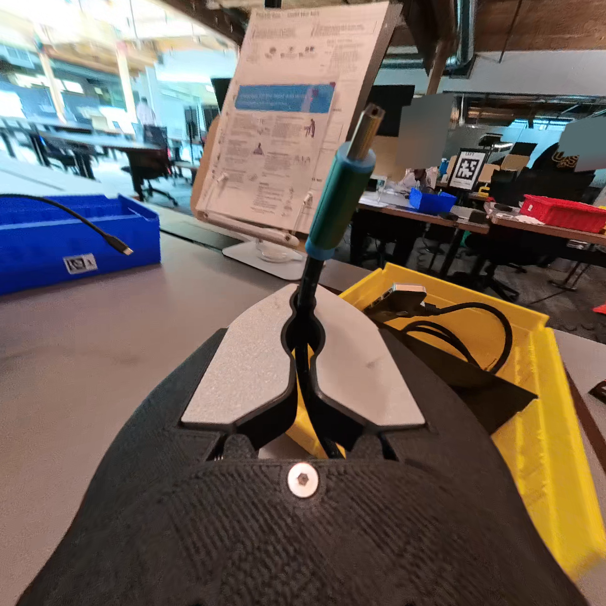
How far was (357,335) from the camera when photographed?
3.65 inches

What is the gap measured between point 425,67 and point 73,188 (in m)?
6.419

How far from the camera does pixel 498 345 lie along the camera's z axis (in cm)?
35.6

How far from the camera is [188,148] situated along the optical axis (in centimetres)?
489.9

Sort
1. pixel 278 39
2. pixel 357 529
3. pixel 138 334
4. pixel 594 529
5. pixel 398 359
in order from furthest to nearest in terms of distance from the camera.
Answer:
pixel 278 39
pixel 138 334
pixel 594 529
pixel 398 359
pixel 357 529

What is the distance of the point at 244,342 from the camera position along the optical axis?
8.9cm

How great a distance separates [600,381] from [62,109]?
7.062 meters

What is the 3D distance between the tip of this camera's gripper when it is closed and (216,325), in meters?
0.279

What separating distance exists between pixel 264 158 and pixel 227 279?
0.247 meters

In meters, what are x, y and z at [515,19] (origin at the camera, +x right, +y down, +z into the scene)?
(3.523, -4.687, 4.207)

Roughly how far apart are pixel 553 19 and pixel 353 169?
7259 mm

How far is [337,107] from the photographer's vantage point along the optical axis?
0.453m

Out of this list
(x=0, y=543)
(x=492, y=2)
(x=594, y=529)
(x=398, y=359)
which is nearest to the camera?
(x=398, y=359)

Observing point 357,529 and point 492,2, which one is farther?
point 492,2

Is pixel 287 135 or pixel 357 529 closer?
pixel 357 529

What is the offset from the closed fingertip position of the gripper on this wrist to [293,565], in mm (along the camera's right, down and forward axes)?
(-2, 49, -105)

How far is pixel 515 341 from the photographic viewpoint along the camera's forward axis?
341 mm

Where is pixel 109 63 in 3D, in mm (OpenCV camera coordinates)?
(-3584, -4439, 4721)

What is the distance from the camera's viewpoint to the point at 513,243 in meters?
1.409

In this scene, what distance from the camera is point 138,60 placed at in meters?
4.932

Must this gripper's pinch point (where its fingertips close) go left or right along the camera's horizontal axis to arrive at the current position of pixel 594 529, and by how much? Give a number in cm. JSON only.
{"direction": "right", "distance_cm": 14.4}

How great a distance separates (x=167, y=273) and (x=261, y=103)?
0.385 meters

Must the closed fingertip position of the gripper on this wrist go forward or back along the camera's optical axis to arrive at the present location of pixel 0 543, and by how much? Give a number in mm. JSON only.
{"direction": "forward", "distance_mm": 23}

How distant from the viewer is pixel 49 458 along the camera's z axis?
21.3cm

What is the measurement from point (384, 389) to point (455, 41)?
6718 millimetres

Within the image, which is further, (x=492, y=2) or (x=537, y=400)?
(x=492, y=2)

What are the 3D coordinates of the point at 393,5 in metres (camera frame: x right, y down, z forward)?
(0.160, -0.523, 0.448)
